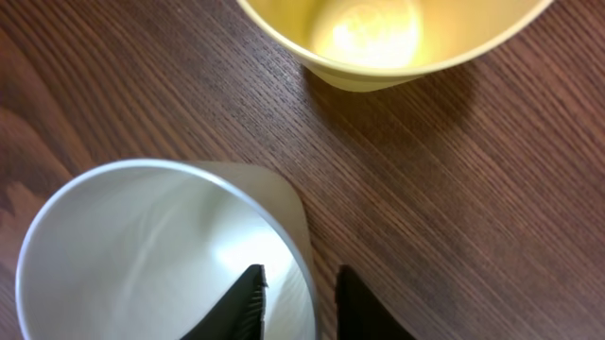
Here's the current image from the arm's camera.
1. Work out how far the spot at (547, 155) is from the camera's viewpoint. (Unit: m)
Approximately 0.138 m.
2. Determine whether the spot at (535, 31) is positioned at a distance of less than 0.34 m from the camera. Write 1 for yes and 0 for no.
1
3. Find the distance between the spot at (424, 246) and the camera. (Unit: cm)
Approximately 14.8 cm.
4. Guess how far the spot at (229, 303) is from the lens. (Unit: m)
Approximately 0.068 m.
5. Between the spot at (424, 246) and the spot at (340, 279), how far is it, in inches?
Approximately 3.1 in.
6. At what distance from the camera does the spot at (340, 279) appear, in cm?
Approximately 8.7 cm.
